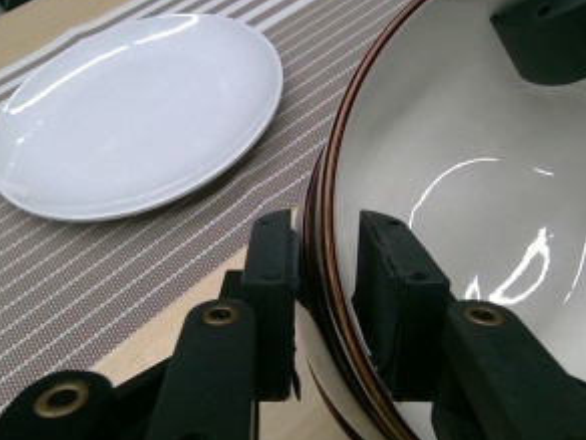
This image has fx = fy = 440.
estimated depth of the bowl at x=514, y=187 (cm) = 13.8
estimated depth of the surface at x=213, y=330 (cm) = 6.1
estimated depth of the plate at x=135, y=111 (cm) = 30.3
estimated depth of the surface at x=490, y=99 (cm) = 12.3
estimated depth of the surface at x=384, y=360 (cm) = 7.4
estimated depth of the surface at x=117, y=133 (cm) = 29.2
